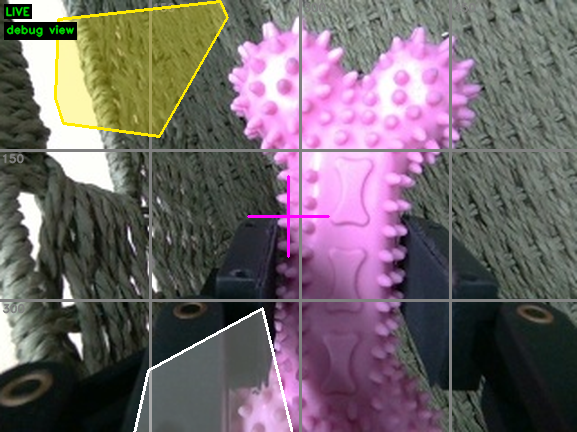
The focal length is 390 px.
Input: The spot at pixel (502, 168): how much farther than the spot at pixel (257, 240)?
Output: 3.2 in
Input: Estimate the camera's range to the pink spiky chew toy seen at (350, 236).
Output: 3.1 in
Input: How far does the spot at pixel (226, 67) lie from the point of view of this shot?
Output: 7.5 in
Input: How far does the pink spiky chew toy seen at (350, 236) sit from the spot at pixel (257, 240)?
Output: 0.8 in
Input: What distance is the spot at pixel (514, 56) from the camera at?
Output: 6.5 in
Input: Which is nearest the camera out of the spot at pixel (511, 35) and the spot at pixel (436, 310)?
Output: the spot at pixel (436, 310)
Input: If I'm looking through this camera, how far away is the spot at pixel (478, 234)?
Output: 6.5 in
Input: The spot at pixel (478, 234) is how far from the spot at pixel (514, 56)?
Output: 3.1 in
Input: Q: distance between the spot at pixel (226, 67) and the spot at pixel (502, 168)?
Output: 5.3 in
